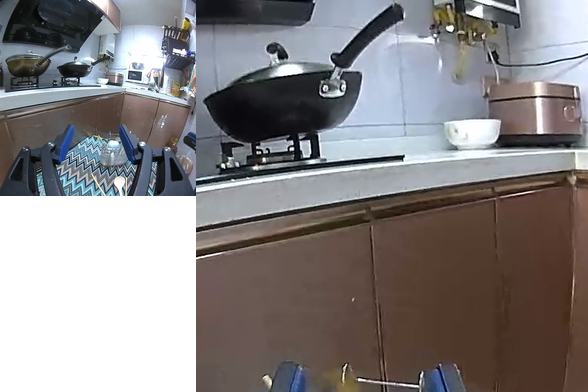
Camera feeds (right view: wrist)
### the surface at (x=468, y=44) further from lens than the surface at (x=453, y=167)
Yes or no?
Yes.

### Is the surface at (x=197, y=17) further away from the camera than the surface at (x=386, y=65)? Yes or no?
No.

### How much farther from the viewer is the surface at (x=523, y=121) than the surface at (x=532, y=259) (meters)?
0.478 m.

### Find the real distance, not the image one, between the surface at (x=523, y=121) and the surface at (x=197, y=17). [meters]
1.000 m.

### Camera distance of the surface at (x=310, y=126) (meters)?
0.863 m.

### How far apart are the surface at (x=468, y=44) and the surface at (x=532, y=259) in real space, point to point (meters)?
0.943 m.

